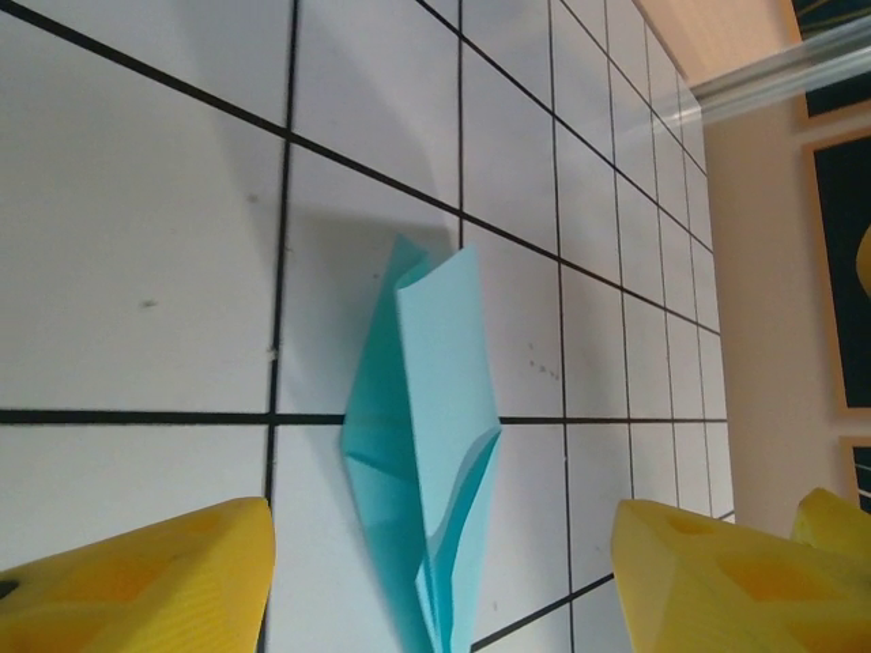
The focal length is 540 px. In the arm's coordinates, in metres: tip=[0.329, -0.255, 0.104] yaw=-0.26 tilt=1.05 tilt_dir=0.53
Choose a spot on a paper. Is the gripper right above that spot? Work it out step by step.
Paper: at (425, 450)
Going straight down, the gripper lands at: (186, 492)
Offset right in the image ≈ 0.067 m
Offset up in the image ≈ 0.012 m
Image right, in the arm's axes = (cos(yaw), sin(yaw)) = (cos(-0.26), sin(-0.26)) = (0.966, -0.257)
Image up, in the arm's axes = (-sin(yaw), cos(yaw)) = (0.257, 0.966)
Move = offset right × image right + offset up × image up = 0.067 × (0.966, -0.257) + 0.012 × (0.257, 0.966) = (0.068, -0.006) m
Target = tip + move = (0.329, -0.255) + (0.068, -0.006) = (0.397, -0.261) m
Length of the move = √(0.068² + (-0.006)²) = 0.068 m
Lined up (within 0.02 m)? 0.068 ≥ 0.02, so no
